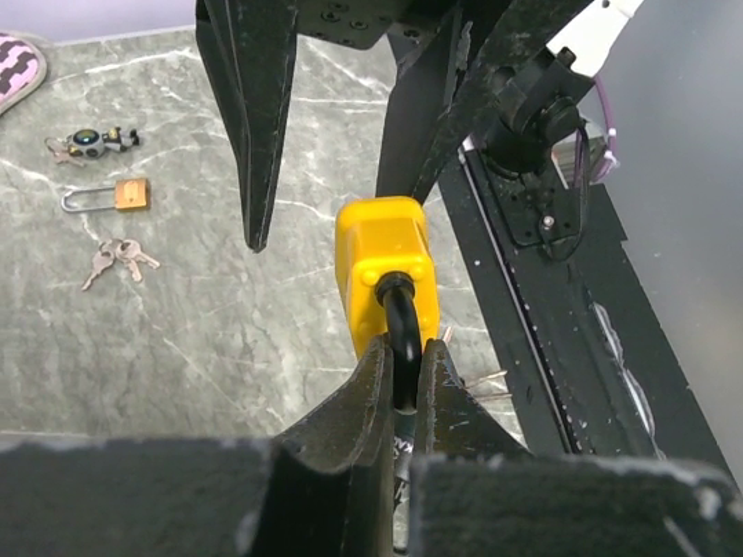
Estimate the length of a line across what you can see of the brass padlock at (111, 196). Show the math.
Real size ≈ 8.1 cm
Edges: (60, 202), (149, 192)
Size in pixels = √((149 − 60)² + (202 − 192)²) = 90 px
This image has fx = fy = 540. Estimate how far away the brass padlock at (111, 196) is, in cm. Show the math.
Depth = focal length × real size / size in pixels = 540 × 8.1 / 90 = 48.6 cm
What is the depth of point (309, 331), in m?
0.457
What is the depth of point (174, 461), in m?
0.034
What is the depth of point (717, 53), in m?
0.640
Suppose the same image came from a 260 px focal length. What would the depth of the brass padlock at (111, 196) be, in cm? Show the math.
Depth = focal length × real size / size in pixels = 260 × 8.1 / 90 = 23.4 cm
